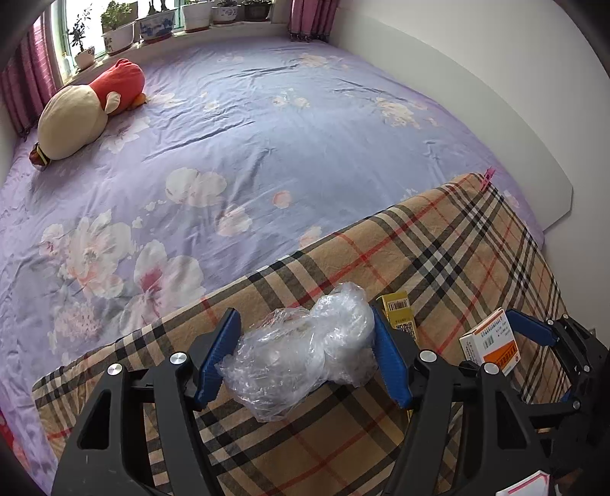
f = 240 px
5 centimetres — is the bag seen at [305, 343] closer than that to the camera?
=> No
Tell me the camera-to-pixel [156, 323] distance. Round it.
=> Approximately 12 centimetres
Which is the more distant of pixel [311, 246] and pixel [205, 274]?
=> Pixel [205, 274]
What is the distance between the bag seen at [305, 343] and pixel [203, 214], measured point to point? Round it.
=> Approximately 42 centimetres
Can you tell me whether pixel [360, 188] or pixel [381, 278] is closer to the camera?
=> Pixel [381, 278]
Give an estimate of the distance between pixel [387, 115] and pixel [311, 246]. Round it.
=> Approximately 88 centimetres
